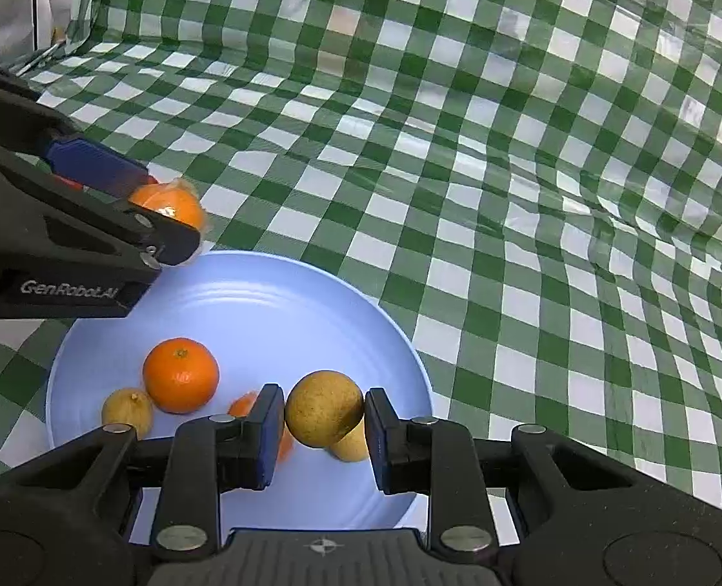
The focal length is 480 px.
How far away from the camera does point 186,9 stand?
1.638ft

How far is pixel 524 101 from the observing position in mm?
506

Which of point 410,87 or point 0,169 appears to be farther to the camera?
point 410,87

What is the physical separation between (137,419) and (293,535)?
0.178m

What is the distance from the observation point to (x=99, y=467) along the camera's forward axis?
71 millimetres

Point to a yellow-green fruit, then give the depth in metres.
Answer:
(324,408), 0.137 metres

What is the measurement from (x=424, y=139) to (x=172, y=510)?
48.1 cm

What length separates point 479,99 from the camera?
0.517 meters

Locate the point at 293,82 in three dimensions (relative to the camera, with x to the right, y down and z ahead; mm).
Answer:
(-76, -248, 526)

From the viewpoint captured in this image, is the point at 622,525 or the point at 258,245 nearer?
the point at 622,525

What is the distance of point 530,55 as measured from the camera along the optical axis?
47.4 centimetres

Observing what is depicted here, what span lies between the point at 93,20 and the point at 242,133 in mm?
322

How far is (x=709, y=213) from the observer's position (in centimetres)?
50.1

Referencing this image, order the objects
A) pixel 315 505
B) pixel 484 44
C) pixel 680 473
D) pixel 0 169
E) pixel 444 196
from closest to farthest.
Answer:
pixel 0 169
pixel 315 505
pixel 680 473
pixel 444 196
pixel 484 44

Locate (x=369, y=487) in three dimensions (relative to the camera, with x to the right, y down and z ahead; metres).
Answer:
(0.005, 0.098, 0.231)

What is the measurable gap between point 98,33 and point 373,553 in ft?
2.306

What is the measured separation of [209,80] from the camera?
19.20 inches

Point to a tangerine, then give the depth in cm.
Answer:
(181, 374), 21.8 cm

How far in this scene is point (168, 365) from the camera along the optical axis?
0.218 m

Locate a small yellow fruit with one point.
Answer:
(128, 411)
